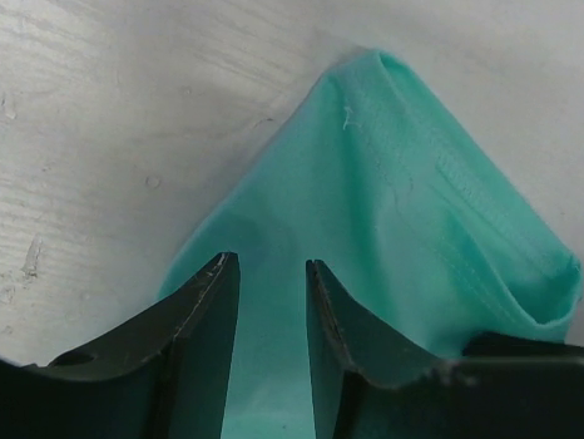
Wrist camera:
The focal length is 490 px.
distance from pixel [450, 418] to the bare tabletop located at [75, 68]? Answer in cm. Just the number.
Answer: 13.8
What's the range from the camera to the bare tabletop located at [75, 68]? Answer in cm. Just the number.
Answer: 13.6
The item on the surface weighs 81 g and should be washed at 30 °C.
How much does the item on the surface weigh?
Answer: It weighs 81 g.
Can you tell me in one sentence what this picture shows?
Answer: A piece of teal fabric lies loosely on a pale, slightly marked surface, with two black gripper fingers reaching in from the bottom.
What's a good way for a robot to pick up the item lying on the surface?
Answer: Gently pinch a raised fold.
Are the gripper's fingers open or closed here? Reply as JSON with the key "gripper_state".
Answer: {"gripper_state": "open"}
